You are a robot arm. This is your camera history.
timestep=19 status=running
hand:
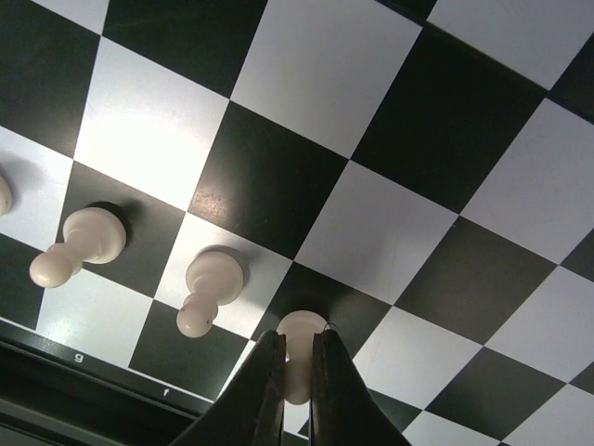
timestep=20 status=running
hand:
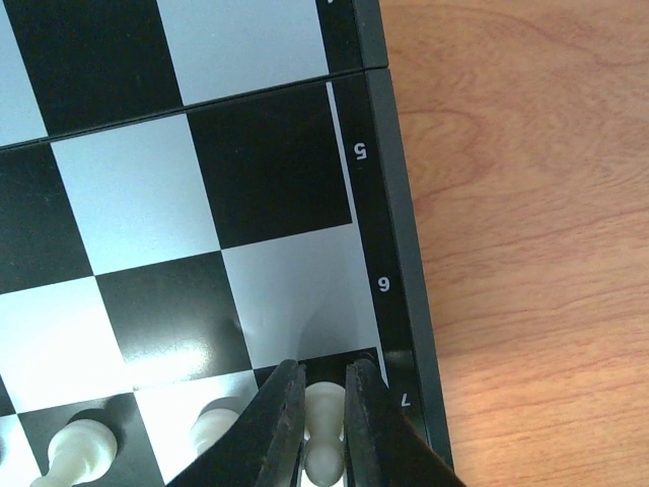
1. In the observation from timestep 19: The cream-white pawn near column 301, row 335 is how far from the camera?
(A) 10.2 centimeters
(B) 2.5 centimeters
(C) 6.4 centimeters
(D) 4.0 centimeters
(A) 10.2 centimeters
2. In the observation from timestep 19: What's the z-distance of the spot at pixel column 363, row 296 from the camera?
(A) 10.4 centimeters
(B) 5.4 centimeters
(A) 10.4 centimeters
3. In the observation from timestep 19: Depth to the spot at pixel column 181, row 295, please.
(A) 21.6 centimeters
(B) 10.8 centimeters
(B) 10.8 centimeters
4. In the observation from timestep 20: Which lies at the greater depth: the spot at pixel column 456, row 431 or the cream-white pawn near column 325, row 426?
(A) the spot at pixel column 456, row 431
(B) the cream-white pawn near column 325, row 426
(A) the spot at pixel column 456, row 431
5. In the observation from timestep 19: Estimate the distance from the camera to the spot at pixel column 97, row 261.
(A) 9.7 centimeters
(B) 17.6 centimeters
(A) 9.7 centimeters
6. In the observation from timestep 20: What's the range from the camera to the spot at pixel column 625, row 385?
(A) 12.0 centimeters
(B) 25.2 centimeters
(A) 12.0 centimeters
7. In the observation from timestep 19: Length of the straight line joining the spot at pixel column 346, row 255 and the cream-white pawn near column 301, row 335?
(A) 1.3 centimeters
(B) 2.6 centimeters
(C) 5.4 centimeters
(B) 2.6 centimeters
